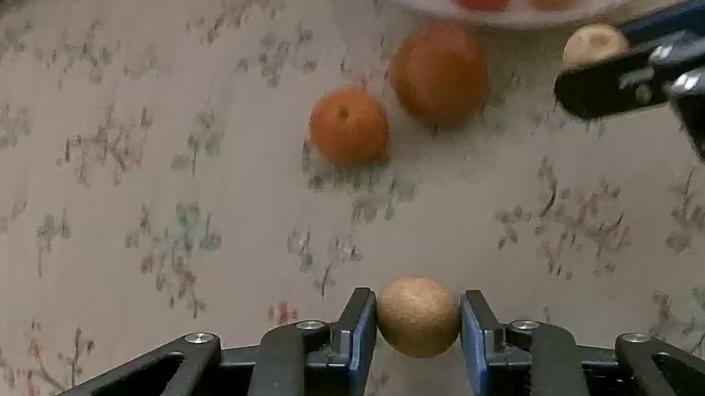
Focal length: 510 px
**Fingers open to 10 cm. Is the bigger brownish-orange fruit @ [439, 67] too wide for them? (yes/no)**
No.

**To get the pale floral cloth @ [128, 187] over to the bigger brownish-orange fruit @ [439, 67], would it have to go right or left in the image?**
Right.

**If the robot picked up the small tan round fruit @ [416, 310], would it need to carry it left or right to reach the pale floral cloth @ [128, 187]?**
Left.

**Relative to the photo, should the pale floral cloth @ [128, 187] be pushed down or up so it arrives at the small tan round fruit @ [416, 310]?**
Down.

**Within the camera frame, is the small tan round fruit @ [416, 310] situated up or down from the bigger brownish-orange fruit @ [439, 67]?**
Down.

